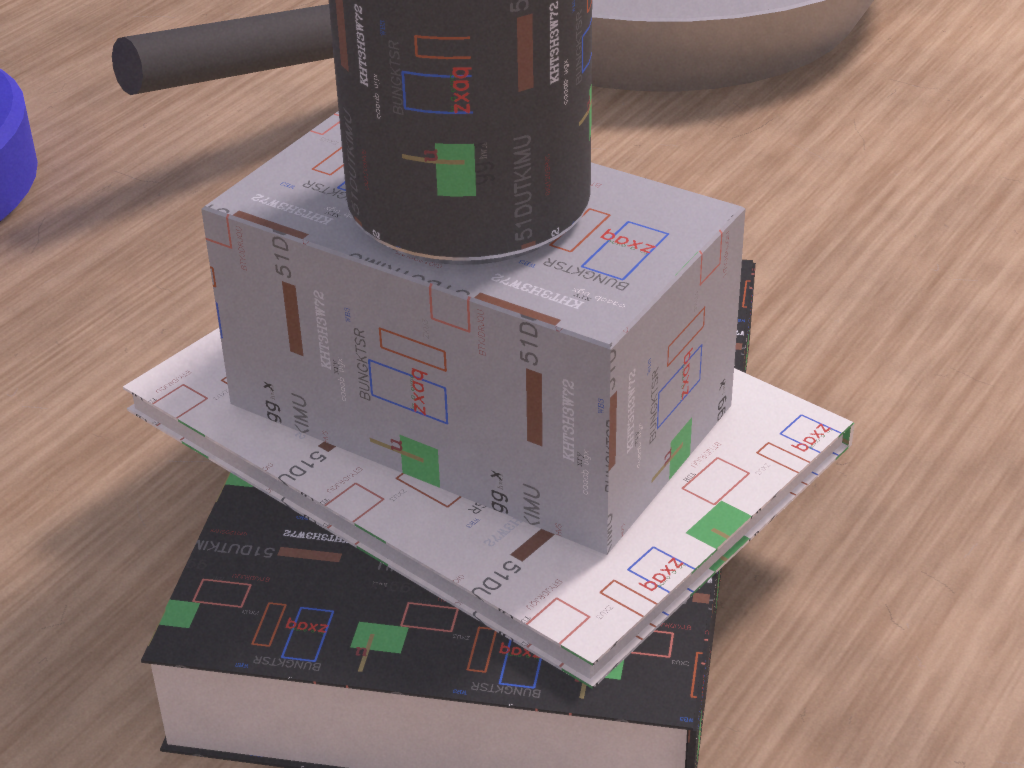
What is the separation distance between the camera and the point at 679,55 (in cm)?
74.3

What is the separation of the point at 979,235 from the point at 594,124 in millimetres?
171

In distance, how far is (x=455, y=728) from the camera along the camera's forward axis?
45.2 centimetres

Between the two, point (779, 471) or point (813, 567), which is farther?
point (813, 567)

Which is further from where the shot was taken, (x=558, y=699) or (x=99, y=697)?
(x=99, y=697)

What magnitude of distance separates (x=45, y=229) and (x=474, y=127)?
1.033 feet

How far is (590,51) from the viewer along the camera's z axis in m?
0.44

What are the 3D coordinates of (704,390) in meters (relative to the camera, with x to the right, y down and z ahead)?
(0.054, 0.002, 0.493)

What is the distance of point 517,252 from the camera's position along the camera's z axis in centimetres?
45.2

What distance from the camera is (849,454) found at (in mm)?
570

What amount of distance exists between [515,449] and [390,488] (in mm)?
46

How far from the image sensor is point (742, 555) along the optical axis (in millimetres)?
534

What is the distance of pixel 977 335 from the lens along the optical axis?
2.036 ft

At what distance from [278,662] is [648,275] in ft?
0.45

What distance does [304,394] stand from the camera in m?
0.50

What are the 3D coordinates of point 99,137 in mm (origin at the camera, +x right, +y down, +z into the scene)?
(-175, -105, 746)
